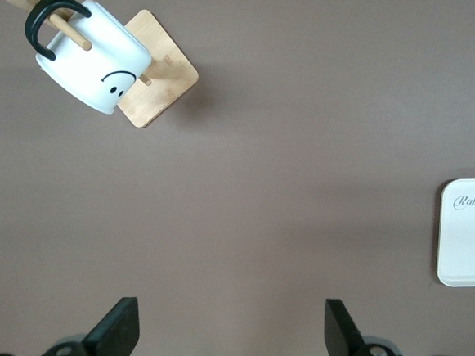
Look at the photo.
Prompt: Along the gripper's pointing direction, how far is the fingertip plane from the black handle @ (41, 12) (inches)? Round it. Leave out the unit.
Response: 6

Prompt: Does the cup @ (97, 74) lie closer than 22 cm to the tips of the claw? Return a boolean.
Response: false

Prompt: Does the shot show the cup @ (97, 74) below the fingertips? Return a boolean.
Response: false

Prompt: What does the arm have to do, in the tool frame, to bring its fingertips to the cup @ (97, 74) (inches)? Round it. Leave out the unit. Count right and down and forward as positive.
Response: -6, -7, 7

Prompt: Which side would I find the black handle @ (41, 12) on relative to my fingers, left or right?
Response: left

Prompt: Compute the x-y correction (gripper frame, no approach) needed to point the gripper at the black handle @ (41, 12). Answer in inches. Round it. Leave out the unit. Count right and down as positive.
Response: -7, -9

